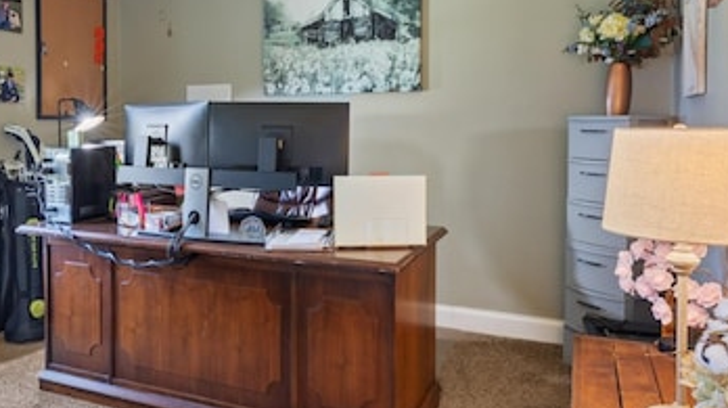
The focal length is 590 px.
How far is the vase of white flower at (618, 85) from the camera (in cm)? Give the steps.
Opposite edges: (620, 61), (617, 116)
True size ≈ 27.5 cm
Apparent size = √((620 - 617)² + (116 - 61)²) = 55 px
Depth = focal length · true size / apparent size = 590 · 27.5 / 55 = 295.0 cm
